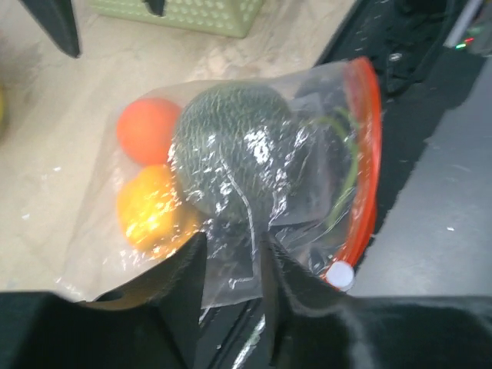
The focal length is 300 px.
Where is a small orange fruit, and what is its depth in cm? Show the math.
Location: (146, 123)
Edges: (136, 161), (153, 98)
Size in pixels = √((153 − 136)² + (161 − 98)²) = 65 px
True size ≈ 6.5 cm
Distance from the camera = focal length × true size / size in pixels = 300 × 6.5 / 65 = 30.0 cm
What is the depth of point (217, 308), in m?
0.287
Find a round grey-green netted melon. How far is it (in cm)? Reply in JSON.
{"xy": [238, 157], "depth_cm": 20.7}
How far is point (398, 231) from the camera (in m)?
0.264
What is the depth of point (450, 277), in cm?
24.4
